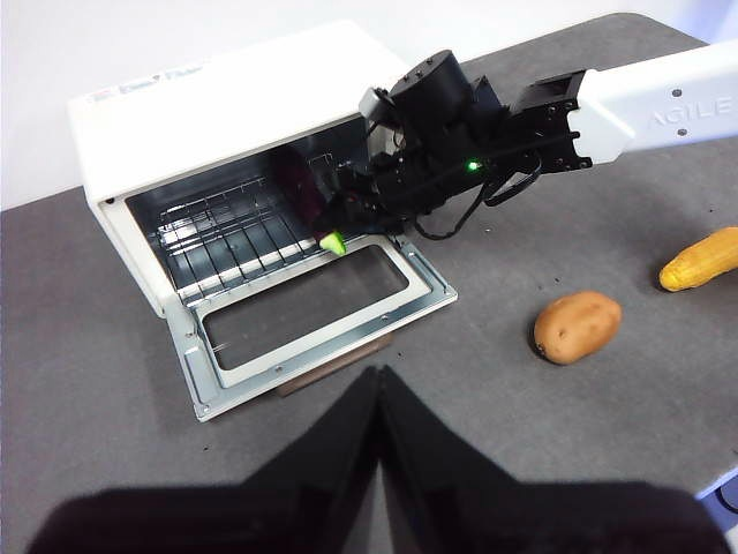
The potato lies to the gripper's right.
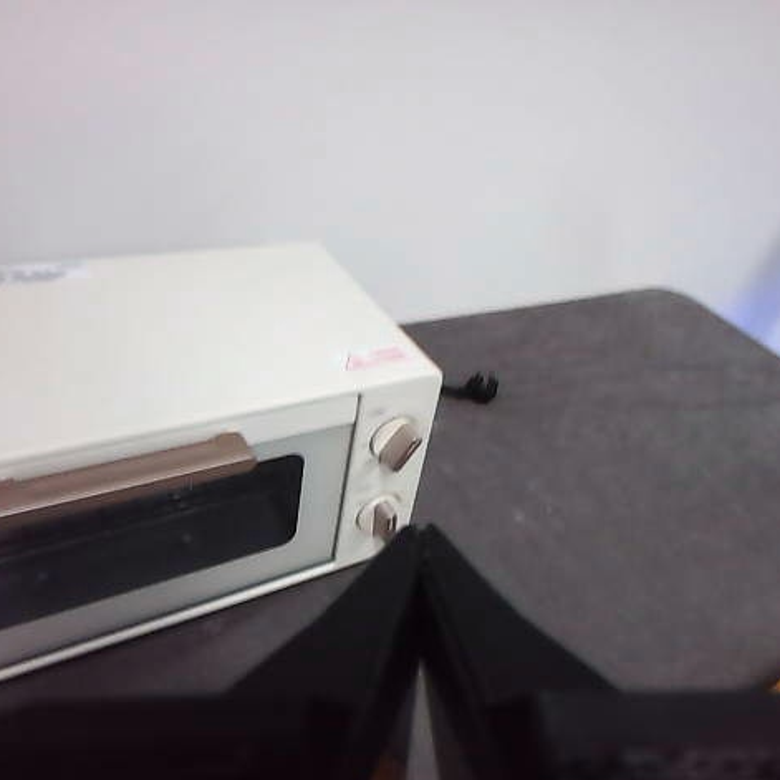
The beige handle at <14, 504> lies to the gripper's left.
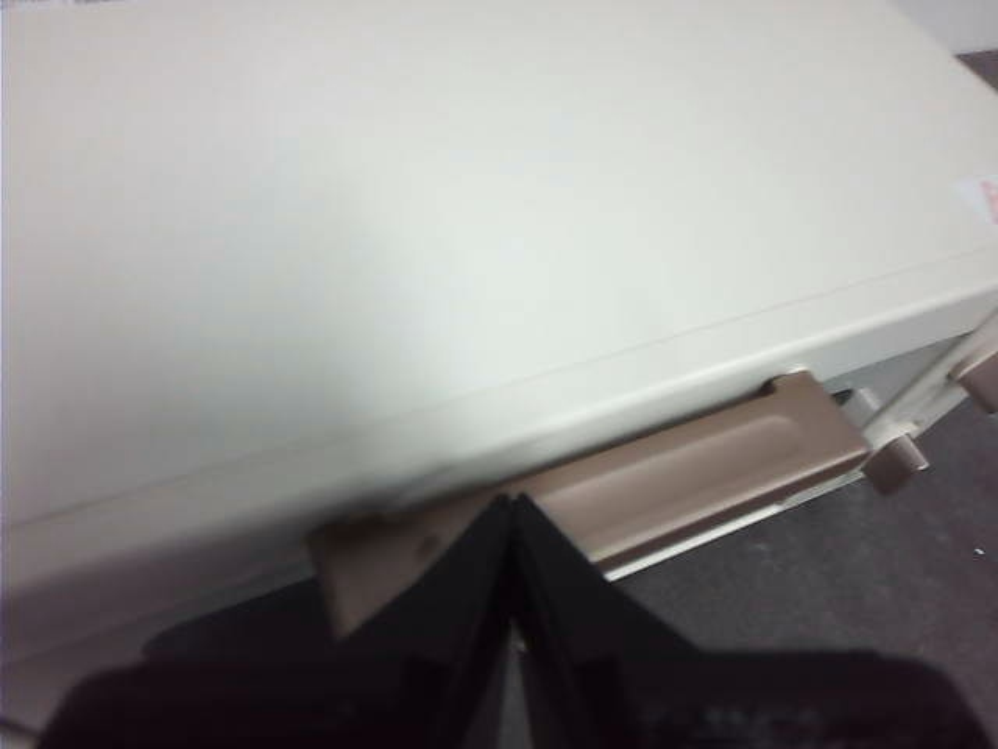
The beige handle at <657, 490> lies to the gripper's right.
